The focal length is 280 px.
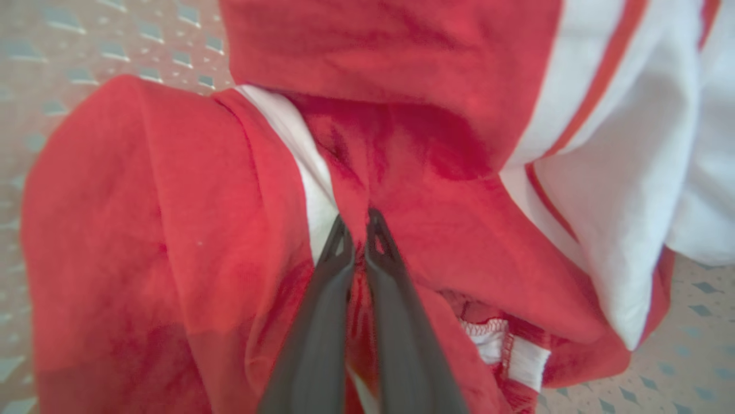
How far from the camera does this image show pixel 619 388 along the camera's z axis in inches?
5.21

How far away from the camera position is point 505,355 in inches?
4.81

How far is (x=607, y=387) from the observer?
13.5 centimetres

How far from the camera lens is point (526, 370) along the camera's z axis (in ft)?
0.38

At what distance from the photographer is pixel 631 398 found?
127mm

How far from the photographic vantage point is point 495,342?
12.2 cm

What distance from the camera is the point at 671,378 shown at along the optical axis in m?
0.12
